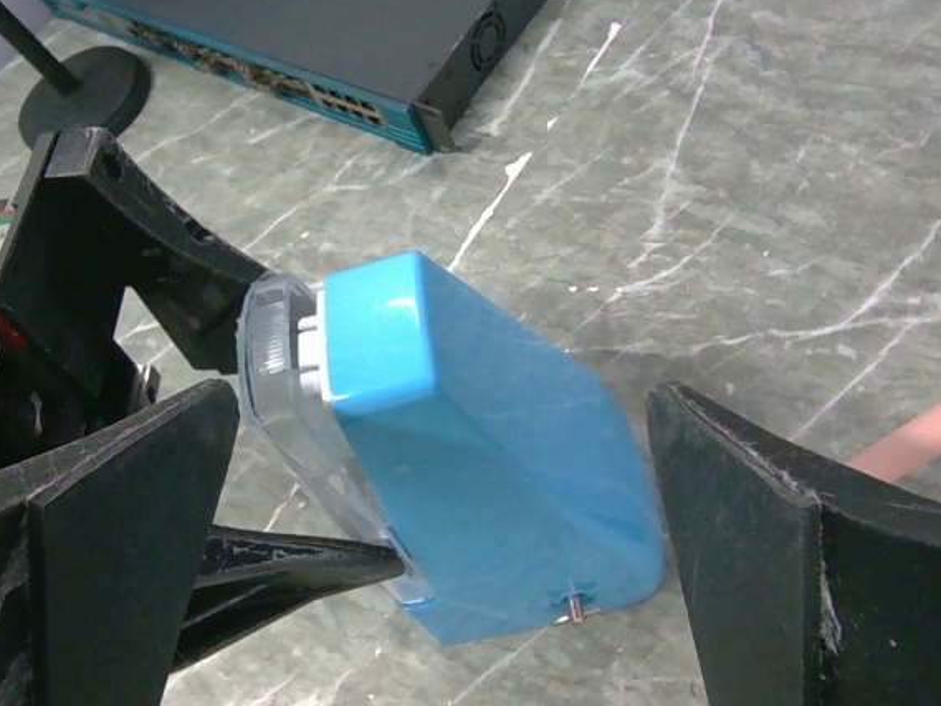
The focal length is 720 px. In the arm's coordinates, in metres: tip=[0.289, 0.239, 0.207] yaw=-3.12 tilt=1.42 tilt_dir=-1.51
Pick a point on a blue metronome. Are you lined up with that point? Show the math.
Blue metronome: at (452, 434)
Going straight down, the gripper lands at: (450, 408)
Offset right in the picture ≈ -0.002 m
Offset up in the picture ≈ -0.003 m
Picture right, in the arm's axes = (cos(yaw), sin(yaw)) = (cos(-3.12), sin(-3.12)) = (-1.000, -0.022)
Picture up, in the arm's axes = (-sin(yaw), cos(yaw)) = (0.022, -1.000)
Move = offset right × picture right + offset up × picture up = -0.002 × (-1.000, -0.022) + (-0.003) × (0.022, -1.000) = (0.002, 0.003) m
New position = tip + move = (0.289, 0.239) + (0.002, 0.003) = (0.291, 0.242) m
Length of the move = √(0.002² + 0.003²) = 0.004 m
Lined up (within 0.02 m)? 0.004 < 0.02, so yes
